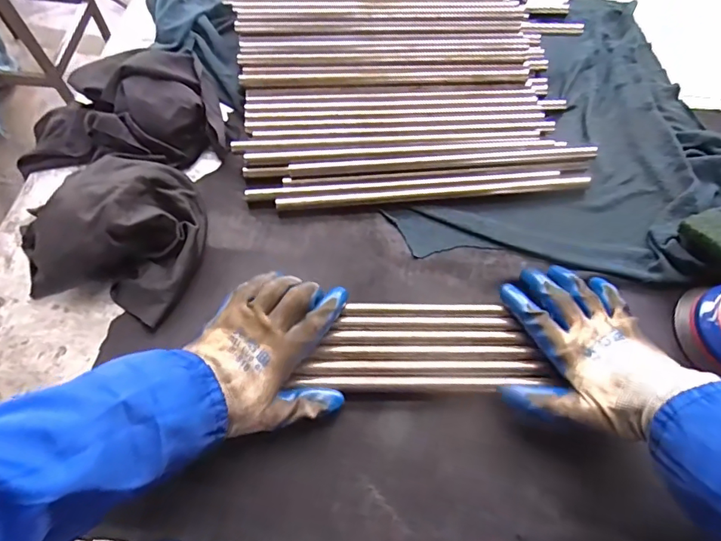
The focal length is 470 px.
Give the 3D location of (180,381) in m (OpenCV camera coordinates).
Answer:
(-0.126, 0.078, 0.334)

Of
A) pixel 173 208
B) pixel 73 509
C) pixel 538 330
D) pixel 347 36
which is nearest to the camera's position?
pixel 73 509

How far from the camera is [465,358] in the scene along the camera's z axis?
0.426m

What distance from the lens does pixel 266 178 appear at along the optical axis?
520mm

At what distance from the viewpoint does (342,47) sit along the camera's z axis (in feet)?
1.907

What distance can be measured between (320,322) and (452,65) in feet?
1.221

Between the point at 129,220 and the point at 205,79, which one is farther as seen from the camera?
the point at 205,79

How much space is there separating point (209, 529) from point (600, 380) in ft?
1.060

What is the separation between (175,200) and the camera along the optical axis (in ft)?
1.549

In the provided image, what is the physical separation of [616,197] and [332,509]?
1.448ft

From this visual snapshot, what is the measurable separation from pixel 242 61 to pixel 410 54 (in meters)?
0.202

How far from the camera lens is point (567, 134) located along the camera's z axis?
0.553 meters

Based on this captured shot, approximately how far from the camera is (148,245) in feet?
1.487

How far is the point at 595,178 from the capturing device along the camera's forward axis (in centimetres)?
53.4

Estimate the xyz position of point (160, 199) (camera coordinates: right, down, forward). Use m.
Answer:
(-0.199, -0.071, 0.475)

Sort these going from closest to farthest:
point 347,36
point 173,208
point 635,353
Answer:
point 635,353 → point 173,208 → point 347,36

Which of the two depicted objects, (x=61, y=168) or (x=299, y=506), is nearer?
(x=299, y=506)

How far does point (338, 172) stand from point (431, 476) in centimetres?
31.7

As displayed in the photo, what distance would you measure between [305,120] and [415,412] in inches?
13.58

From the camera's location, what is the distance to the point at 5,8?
4.218 ft

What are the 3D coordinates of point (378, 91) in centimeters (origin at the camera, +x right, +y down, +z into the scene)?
(2.2, -21.8, 56.9)

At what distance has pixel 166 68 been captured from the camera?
0.547 m

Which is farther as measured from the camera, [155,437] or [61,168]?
[61,168]
